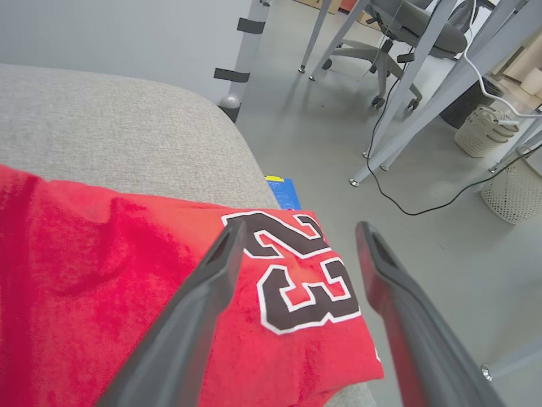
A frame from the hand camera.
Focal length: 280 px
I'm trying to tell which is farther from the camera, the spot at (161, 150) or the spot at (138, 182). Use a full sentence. Looking at the spot at (161, 150) and the spot at (138, 182), the one further back is the spot at (161, 150).
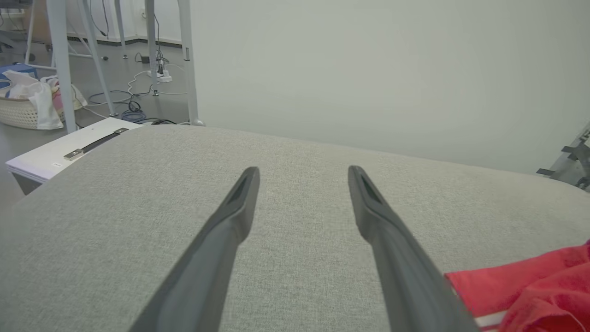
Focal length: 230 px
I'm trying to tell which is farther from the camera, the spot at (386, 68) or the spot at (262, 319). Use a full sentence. Looking at the spot at (386, 68) and the spot at (262, 319), the one further back is the spot at (386, 68).
